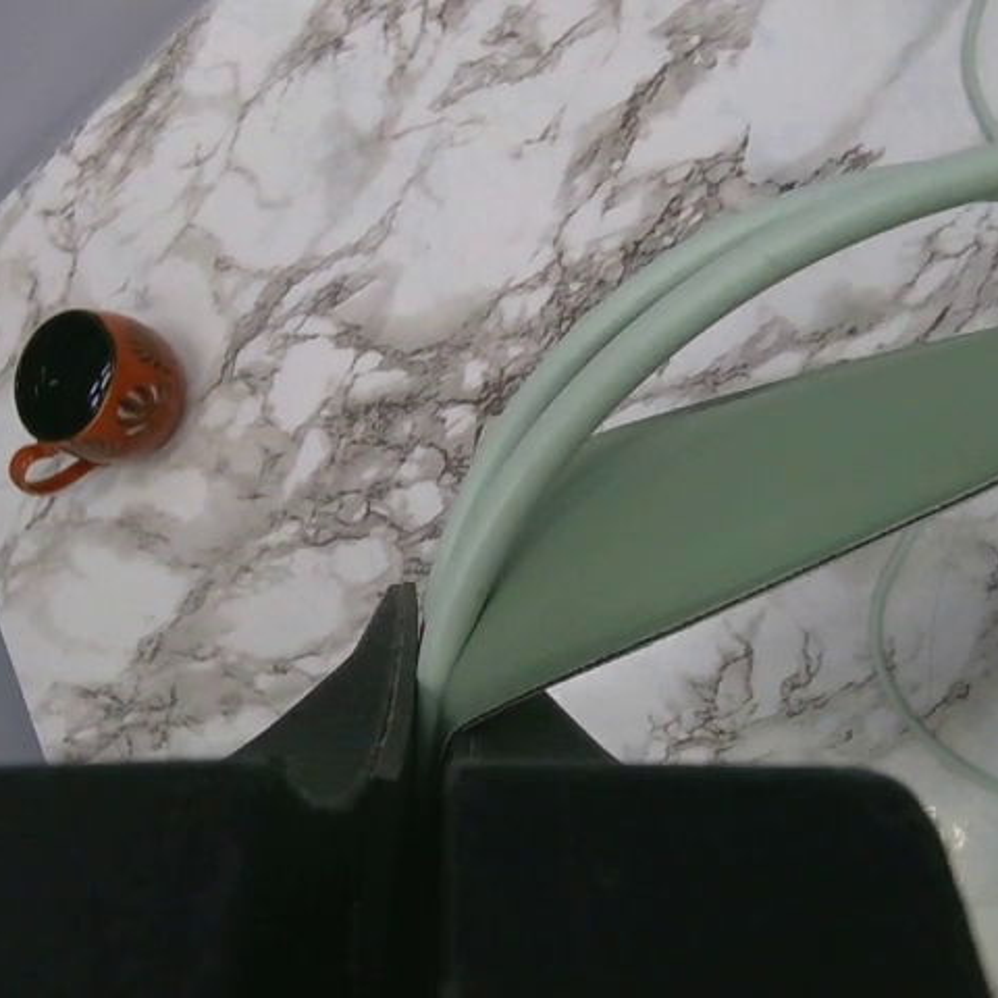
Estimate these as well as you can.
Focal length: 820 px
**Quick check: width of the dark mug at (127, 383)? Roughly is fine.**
3 inches.

